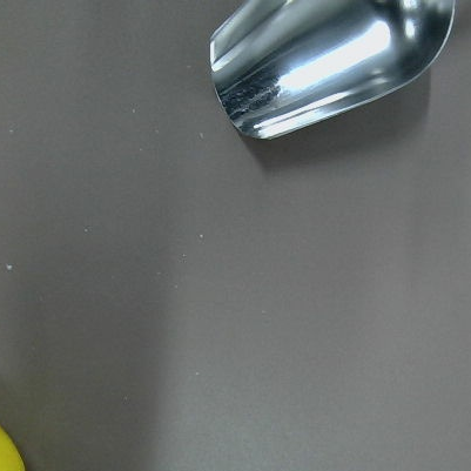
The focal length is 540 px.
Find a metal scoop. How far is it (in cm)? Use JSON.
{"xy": [294, 64], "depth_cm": 31.8}
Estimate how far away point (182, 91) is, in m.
0.336
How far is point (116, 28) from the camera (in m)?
0.333
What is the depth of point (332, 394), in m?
0.347
